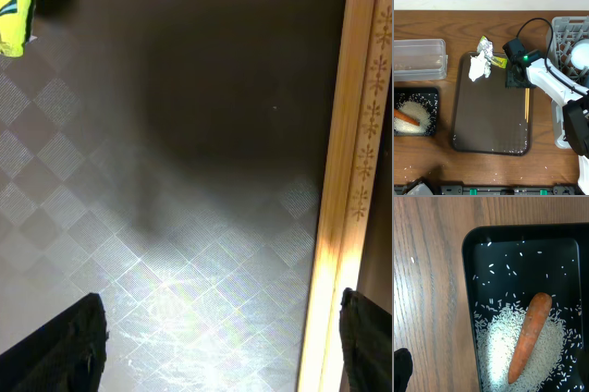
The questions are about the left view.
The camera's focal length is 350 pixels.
Q: How far is the wooden chopsticks seen at (355, 185) in front of your fingers, counting only the gripper's forward direction, in mm?
A: 35mm
Q: How far is the brown serving tray seen at (143, 162) in front of your fingers, counting only the gripper's forward direction, in mm?
A: 41mm
Q: sideways and vertical correction to aim the gripper at the brown serving tray seen at (143, 162), in mm?
A: Left 25mm; up 31mm
Q: What's the left-right and up-down distance between where the gripper is pointing and the wooden chopsticks seen at (355, 185), in mm?
A: Right 46mm; up 26mm
